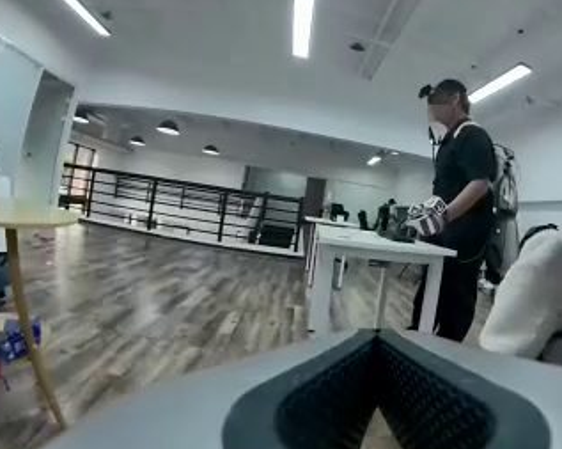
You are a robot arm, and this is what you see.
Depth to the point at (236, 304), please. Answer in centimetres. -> 226.1 cm
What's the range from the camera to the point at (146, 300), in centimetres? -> 207.6 cm
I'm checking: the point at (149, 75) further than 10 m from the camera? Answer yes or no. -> no
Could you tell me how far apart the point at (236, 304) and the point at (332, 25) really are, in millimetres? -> 3765 mm
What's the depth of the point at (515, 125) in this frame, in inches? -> 133.3 in
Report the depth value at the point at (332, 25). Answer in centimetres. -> 326.4 cm
